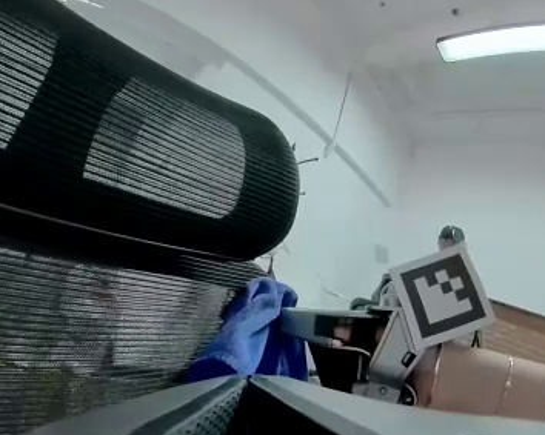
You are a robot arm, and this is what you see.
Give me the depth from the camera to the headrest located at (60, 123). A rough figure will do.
~0.11 meters.

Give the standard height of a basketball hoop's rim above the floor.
10 feet (about 3.05 m)

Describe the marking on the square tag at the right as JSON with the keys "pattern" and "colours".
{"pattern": "blocky square fiducial marker", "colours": ["black", "white"]}

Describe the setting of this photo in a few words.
An indoor room with white walls

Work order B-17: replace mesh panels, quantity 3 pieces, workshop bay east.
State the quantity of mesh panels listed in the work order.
The work order lists 3 pieces.

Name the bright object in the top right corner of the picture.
A ceiling light

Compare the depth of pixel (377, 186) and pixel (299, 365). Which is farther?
Pixel (377, 186).

